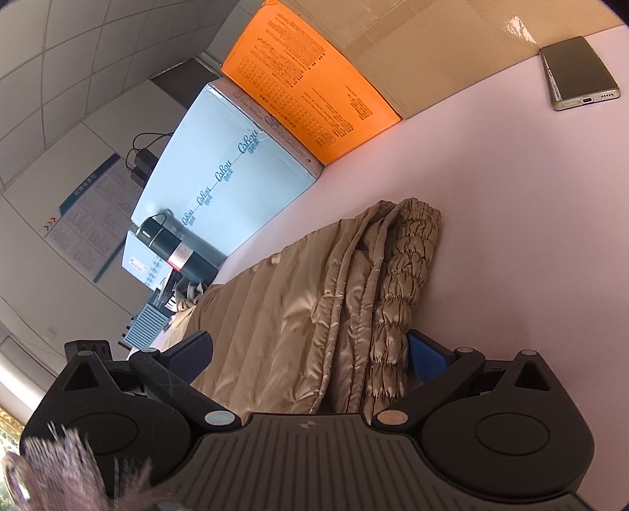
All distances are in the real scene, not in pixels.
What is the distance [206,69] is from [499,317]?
193.17 inches

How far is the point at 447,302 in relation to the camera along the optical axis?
0.478 ft

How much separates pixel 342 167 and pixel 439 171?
255 millimetres

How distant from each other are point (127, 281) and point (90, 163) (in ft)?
4.26

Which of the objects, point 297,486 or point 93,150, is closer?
point 297,486

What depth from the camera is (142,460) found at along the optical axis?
0.04 metres

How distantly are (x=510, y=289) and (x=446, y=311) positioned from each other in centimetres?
3.8

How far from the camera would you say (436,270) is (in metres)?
0.16

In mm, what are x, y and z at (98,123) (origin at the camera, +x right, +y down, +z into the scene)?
(-2267, -1531, 2371)

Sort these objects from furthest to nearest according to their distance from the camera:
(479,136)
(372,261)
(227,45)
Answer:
(227,45), (479,136), (372,261)

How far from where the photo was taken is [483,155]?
0.20 metres

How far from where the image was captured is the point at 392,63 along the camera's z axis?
315 mm

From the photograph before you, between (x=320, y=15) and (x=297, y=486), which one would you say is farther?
(x=320, y=15)

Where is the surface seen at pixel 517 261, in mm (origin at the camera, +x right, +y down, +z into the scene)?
(110, 0, 123)

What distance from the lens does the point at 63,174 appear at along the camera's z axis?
2.03 metres

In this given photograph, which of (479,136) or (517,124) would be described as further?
(479,136)

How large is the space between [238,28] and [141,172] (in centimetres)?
406.6

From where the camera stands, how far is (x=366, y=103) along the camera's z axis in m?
0.40

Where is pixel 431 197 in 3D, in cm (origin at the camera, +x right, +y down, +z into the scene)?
(10.4, -5.4, 22.3)

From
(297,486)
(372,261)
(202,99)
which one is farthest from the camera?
(202,99)

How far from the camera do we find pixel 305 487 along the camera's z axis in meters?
0.04

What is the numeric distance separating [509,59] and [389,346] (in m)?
0.37

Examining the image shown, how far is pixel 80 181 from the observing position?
7.091 ft
